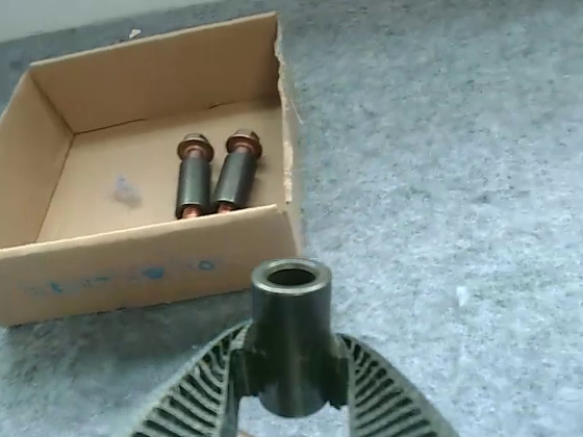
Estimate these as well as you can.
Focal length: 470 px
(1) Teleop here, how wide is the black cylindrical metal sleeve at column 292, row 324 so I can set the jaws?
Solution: 20 millimetres
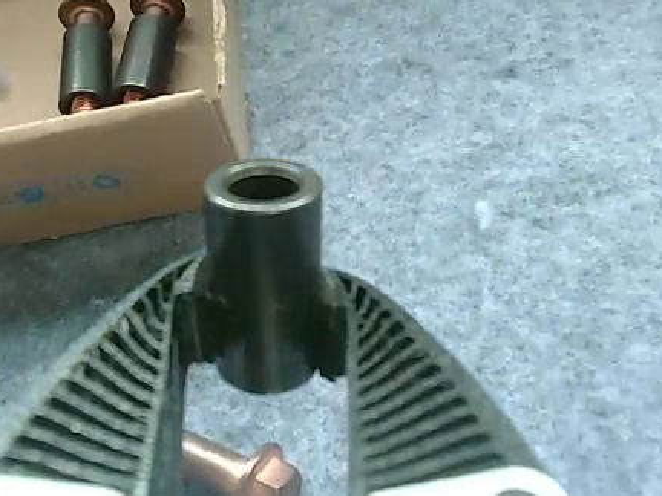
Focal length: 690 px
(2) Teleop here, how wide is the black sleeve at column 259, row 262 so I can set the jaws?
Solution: 20 millimetres
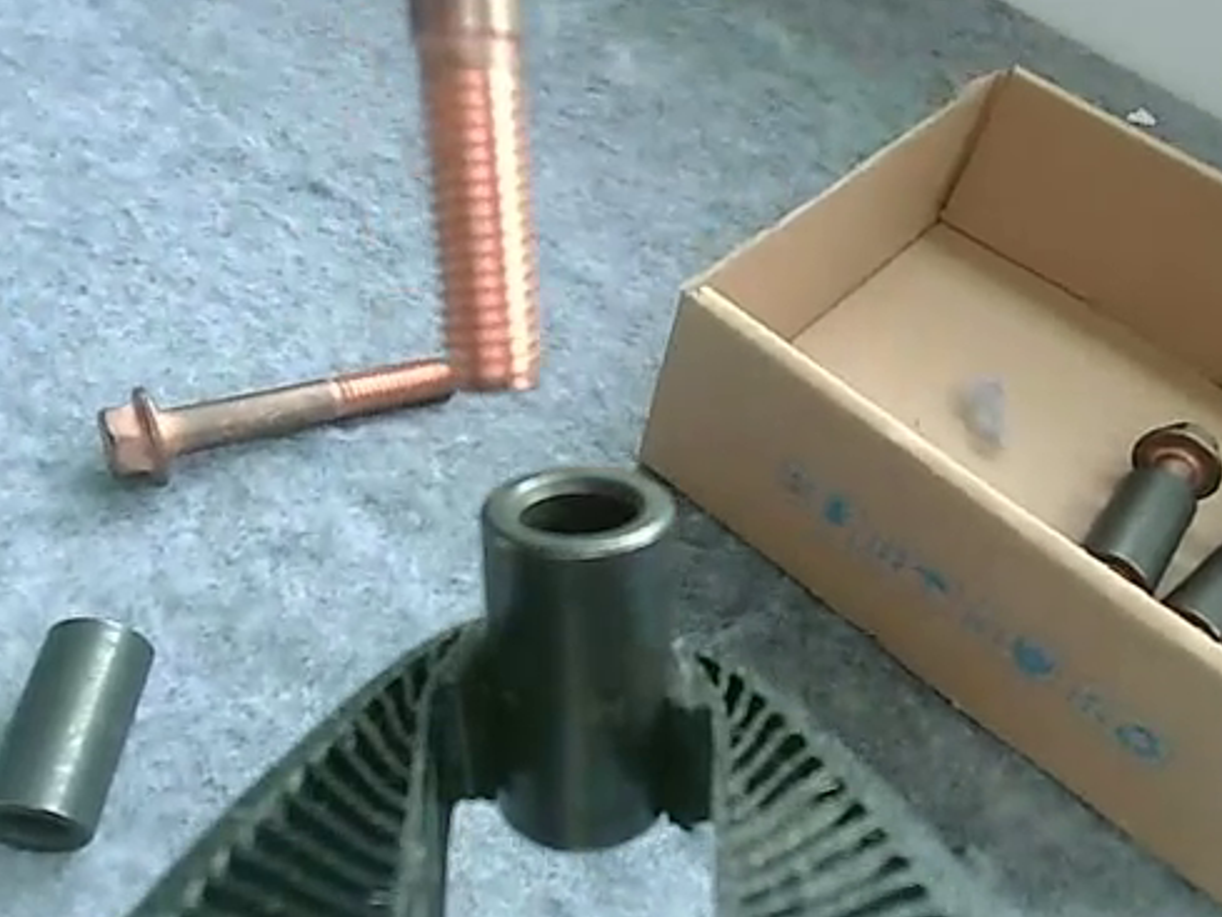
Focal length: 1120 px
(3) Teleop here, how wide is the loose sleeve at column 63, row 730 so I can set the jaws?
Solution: 18 millimetres
